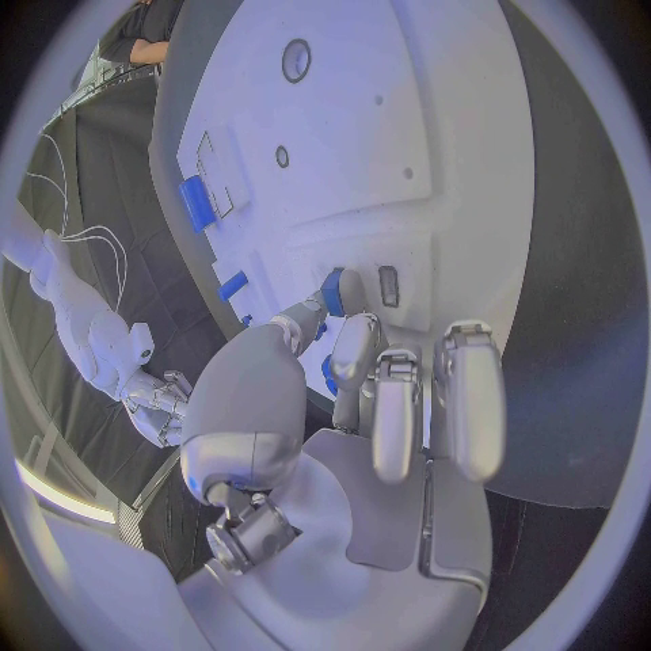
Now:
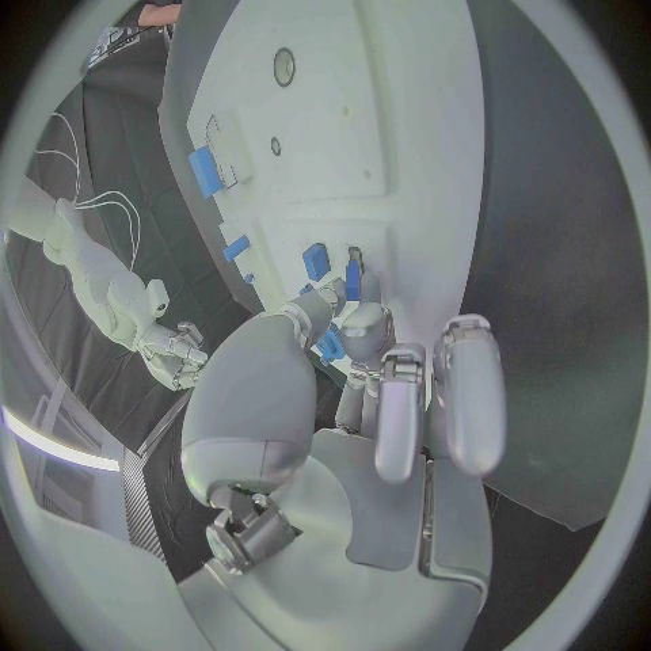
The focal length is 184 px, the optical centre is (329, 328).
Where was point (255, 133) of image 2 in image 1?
[256, 146]
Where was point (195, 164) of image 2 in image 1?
[186, 195]
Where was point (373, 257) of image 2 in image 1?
[413, 275]
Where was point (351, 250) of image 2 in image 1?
[383, 270]
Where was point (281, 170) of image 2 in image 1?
[288, 185]
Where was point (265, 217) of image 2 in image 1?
[265, 247]
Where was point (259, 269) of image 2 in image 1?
[259, 308]
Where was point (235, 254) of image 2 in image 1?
[230, 294]
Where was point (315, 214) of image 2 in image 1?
[332, 234]
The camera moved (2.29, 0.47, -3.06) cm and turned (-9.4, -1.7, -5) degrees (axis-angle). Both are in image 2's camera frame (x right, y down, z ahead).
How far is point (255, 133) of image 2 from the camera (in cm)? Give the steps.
In image 1: (256, 146)
Lens distortion: too large to triangulate
Depth ≈ 12.3 cm
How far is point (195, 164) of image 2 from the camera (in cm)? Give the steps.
In image 1: (186, 195)
Lens distortion: too large to triangulate
Depth ≈ 18.1 cm
